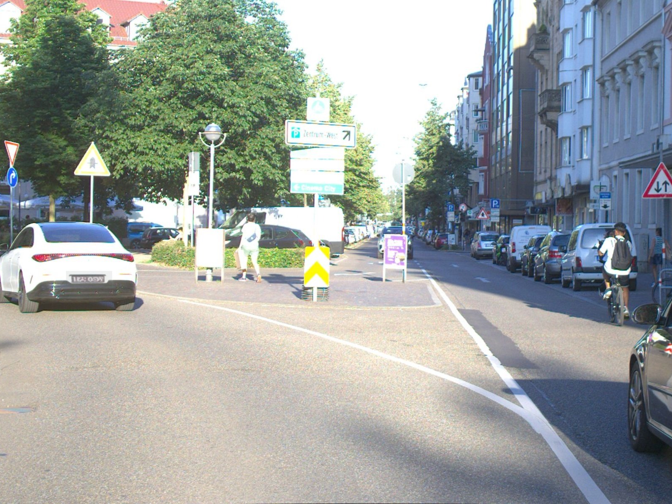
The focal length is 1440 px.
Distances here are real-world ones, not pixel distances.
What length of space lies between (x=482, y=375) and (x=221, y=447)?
5.37 meters

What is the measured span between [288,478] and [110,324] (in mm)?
12848

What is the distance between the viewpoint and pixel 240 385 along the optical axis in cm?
1375

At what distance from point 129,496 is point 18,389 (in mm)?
5392

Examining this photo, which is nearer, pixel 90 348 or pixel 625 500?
pixel 625 500

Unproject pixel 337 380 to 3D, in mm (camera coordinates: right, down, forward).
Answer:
(15, 1264, 14291)

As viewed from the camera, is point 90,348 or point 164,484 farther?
point 90,348

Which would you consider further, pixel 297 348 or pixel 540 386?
pixel 297 348

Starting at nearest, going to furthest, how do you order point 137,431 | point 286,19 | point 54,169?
point 137,431
point 54,169
point 286,19

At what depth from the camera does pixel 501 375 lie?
15001mm

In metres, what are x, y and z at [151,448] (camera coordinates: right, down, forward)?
(-1.28, 1.35, 10.00)

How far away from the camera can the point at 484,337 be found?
20314mm

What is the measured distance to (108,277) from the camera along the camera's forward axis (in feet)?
73.2

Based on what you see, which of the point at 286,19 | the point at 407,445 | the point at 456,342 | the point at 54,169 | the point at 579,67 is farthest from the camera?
the point at 579,67

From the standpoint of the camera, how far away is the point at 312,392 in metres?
13.3

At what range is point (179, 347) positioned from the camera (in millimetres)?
17767

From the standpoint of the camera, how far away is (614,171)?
63003 millimetres

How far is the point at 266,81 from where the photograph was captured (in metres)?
50.7

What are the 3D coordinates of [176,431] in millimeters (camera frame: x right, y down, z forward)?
(-1183, 1329, 10716)

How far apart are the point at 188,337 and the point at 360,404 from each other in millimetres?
7151

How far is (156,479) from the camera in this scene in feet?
29.0

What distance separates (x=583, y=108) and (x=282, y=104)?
26846 mm

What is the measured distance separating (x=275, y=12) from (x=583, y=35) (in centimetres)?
2049
